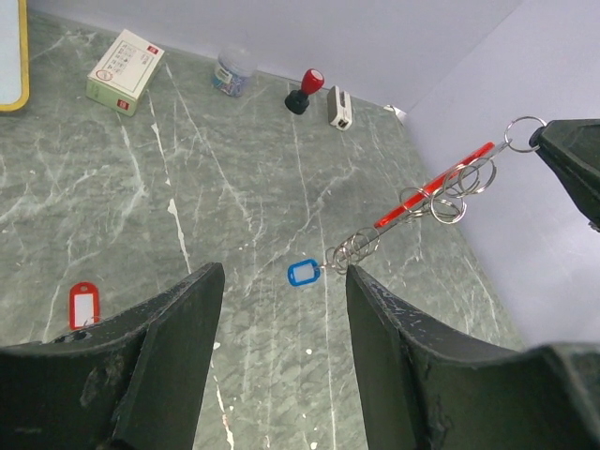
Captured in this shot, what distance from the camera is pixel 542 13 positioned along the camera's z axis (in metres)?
0.700

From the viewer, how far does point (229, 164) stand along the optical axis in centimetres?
50.5

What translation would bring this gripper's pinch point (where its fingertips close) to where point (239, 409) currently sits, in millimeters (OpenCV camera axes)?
(-58, 155, 199)

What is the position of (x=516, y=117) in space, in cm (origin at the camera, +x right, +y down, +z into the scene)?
(44.2, -22.4, 74.0)

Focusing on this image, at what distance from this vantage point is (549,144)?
0.676ft

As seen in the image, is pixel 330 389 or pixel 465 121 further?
pixel 465 121

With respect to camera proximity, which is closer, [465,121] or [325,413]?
[325,413]

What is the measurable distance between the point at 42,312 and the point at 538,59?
88.6 centimetres

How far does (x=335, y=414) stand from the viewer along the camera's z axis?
0.400 metres

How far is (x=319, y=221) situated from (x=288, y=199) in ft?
0.187

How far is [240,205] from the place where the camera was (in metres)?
0.479

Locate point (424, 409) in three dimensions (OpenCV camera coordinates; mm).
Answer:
(20, 29, 59)

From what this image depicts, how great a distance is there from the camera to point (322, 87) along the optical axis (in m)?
0.789

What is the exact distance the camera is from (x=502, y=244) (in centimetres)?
76.6

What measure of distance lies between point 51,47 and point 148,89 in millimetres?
116

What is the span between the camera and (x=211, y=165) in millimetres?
488

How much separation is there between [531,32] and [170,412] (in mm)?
904

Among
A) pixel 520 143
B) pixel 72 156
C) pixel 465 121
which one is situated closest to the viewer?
pixel 72 156

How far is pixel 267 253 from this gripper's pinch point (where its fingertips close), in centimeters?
31.8

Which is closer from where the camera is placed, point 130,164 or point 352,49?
point 130,164

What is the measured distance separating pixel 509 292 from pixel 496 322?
12.3cm

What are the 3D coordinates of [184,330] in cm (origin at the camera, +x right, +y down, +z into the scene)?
(-3.2, 2.9, 10.2)

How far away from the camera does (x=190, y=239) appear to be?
0.414 metres

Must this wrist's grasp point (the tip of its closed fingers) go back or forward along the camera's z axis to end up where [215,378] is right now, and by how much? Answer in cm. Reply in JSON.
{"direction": "forward", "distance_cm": 20.2}

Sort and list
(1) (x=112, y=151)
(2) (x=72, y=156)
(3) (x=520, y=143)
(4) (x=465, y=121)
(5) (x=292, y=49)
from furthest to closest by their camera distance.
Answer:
1. (4) (x=465, y=121)
2. (3) (x=520, y=143)
3. (5) (x=292, y=49)
4. (1) (x=112, y=151)
5. (2) (x=72, y=156)

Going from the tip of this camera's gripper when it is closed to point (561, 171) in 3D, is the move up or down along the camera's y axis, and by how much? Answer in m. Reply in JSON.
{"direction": "up", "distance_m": 0.052}

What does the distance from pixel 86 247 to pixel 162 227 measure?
78mm
